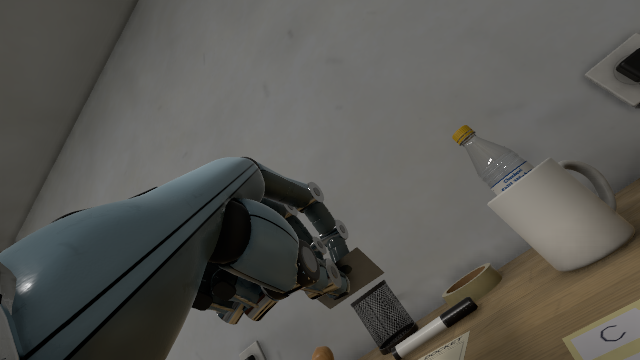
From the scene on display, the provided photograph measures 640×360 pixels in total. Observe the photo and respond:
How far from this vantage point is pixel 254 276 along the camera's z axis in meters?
0.11

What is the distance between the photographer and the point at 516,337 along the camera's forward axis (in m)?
0.23

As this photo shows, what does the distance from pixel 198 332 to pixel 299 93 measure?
810mm

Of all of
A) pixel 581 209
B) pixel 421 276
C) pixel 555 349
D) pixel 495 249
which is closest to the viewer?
pixel 555 349

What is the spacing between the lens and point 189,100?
1.02m

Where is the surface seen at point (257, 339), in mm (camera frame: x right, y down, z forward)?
(-172, 440, 762)

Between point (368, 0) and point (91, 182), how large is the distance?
4.972 ft

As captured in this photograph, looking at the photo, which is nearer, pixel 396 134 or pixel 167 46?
pixel 396 134

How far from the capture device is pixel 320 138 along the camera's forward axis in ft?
2.35

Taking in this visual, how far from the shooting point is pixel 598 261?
0.834ft

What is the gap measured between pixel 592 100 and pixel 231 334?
0.99 m

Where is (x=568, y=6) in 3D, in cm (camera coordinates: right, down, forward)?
(43.3, -30.3, 48.2)

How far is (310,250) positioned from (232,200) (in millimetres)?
53

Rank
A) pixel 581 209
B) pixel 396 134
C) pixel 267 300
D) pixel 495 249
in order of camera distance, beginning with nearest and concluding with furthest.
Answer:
pixel 267 300, pixel 581 209, pixel 495 249, pixel 396 134

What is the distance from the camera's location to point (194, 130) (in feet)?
3.26

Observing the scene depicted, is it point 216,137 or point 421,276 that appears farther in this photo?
point 216,137

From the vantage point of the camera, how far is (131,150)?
1209mm

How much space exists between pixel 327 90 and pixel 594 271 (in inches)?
24.11

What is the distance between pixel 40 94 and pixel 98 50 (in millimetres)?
361

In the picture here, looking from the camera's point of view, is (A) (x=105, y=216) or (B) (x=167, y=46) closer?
(A) (x=105, y=216)

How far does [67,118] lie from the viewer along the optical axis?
1.52m

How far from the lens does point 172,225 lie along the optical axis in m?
0.07

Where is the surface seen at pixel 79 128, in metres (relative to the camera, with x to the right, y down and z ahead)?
(-1.324, -0.284, 1.521)
